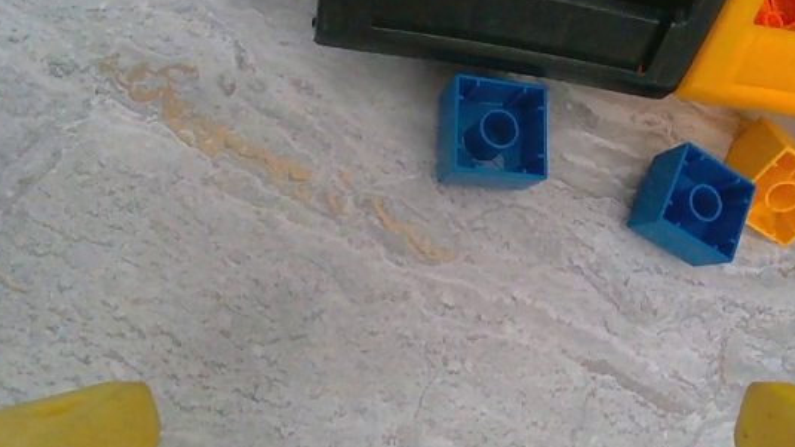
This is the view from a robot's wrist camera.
Is a right pan the correct fix for the yellow-orange brick seen at x=788, y=186 being off-centre?
yes
Swinging the camera to the right, is the yellow-orange brick seen at x=788, y=186 lost from view earlier or later than the middle of the current shot?
later
